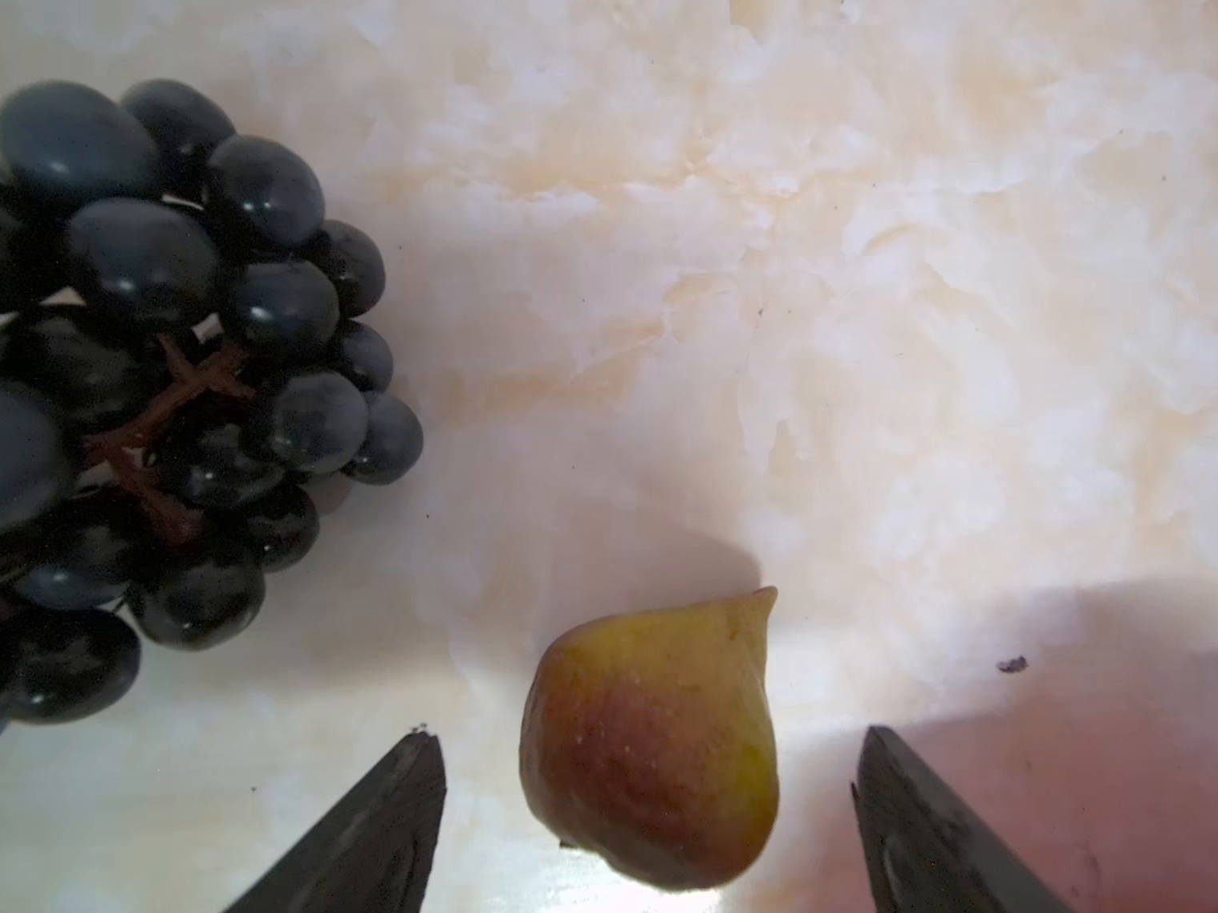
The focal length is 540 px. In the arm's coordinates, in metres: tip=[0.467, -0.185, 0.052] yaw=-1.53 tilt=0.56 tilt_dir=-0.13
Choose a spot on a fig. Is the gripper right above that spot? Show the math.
Fig: pixel (658, 664)
Going straight down, the gripper lands at: (642, 765)
Gap right in the image ≈ 0.002 m
Gap up in the image ≈ 0.018 m
Image right, in the arm's axes = (cos(yaw), sin(yaw)) = (cos(-1.53), sin(-1.53)) = (0.041, -0.999)
Image up, in the arm's axes = (-sin(yaw), cos(yaw)) = (0.999, 0.041)
Move = gap right * image right + gap up * image up = 0.002 * (0.041, -0.999) + 0.018 * (0.999, 0.041) = (0.018, -0.001) m
New position = tip + move = (0.467, -0.185) + (0.018, -0.001) = (0.485, -0.186) m
Length of the move = sqrt(0.018^2 + (-0.001)^2) = 0.018 m
Lined up (within 0.02 m)? 0.018 < 0.02, so yes
